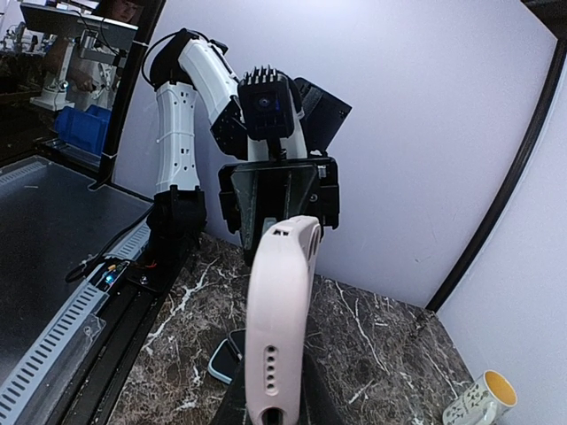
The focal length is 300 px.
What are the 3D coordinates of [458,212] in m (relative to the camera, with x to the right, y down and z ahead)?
(0.510, -0.004, 0.740)

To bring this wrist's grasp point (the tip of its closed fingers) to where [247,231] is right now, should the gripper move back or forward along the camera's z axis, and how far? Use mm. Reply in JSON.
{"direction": "forward", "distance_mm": 101}

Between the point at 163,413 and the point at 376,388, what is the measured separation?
0.351m

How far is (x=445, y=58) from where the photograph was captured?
599 millimetres

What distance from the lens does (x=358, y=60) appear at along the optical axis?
613 mm

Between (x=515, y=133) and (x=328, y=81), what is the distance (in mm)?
567

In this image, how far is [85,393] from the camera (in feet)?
0.847

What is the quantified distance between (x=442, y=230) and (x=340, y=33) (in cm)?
58.1

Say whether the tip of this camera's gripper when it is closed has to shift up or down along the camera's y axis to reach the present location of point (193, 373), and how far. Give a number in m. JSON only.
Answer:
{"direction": "down", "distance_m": 0.161}

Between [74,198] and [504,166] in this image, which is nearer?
[74,198]

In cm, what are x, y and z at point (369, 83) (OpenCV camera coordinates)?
(21.8, -29.8, 63.2)

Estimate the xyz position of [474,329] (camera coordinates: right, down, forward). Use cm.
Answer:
(53.0, 30.9, 64.7)

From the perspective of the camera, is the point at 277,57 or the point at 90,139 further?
the point at 90,139

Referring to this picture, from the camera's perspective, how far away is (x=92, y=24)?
1.982ft

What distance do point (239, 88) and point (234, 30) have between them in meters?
0.515

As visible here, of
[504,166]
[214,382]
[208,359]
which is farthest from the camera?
[504,166]

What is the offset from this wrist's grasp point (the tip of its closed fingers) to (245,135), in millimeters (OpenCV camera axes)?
(-34, -141, 248)

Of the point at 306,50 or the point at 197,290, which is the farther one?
the point at 306,50

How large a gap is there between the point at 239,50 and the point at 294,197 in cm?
54.0

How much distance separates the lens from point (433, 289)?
32.65 inches

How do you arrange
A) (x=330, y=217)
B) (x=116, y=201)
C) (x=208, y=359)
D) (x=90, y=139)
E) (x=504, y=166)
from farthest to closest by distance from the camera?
(x=90, y=139), (x=504, y=166), (x=116, y=201), (x=208, y=359), (x=330, y=217)

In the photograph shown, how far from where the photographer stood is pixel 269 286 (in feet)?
0.209

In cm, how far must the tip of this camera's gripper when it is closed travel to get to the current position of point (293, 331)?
4.2

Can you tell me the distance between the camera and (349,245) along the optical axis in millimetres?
775

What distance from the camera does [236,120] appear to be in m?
0.351

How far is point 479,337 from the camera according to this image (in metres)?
0.617

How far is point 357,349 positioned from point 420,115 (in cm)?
54.9
